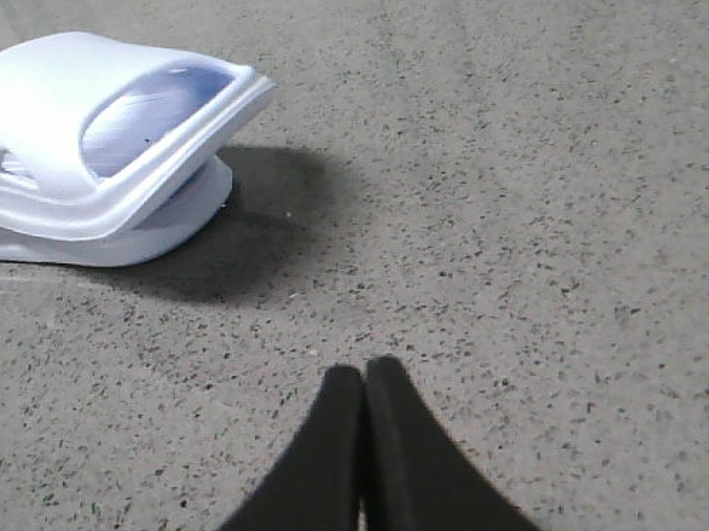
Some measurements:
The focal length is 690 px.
Which would the camera see as farther away: the spot at x=430, y=447 or the spot at x=120, y=464?
=> The more distant is the spot at x=120, y=464.
Give me the depth of the spot at x=405, y=195. A rough figure will do.
=> Around 30 centimetres.
The spot at x=382, y=484 is how far from the camera? A rough figure will do.
=> The camera is 8 centimetres from the spot at x=382, y=484.
Could you tell me how far apart the spot at x=19, y=128 and the spot at x=187, y=67 really are? A rough figure will do.
=> That's roughly 7 centimetres.
If I drew a straight line from the spot at x=405, y=195 to the spot at x=64, y=311, how long would it be? A rough figure will do.
=> ~16 centimetres
For this image, determine the depth of the spot at x=19, y=128. A rough figure will do.
=> About 26 centimetres.
